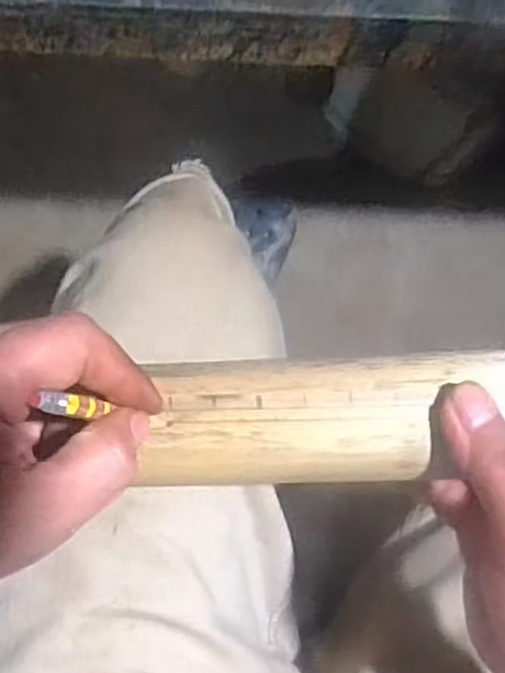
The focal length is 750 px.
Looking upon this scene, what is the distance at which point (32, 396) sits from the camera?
0.748 feet

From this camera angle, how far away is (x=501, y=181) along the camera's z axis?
0.931 meters

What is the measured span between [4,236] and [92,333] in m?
0.702

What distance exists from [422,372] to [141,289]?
5.28 inches

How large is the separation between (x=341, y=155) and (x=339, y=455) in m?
0.655

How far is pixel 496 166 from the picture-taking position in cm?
92.6

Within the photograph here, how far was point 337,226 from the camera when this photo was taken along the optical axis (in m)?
0.912

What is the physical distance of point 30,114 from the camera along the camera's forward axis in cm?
88.6

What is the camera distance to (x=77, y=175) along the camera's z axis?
2.997 ft

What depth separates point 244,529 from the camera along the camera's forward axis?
0.382m

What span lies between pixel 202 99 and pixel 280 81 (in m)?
0.086

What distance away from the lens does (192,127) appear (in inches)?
36.17

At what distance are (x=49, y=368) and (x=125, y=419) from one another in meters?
0.034

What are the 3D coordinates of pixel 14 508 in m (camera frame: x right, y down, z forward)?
(-0.073, 0.053, 0.218)

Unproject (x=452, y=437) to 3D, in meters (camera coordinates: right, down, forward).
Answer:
(0.072, 0.039, 0.287)

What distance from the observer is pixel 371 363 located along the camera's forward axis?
30.8 centimetres

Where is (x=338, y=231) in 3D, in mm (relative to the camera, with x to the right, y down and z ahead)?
(90, -109, 911)
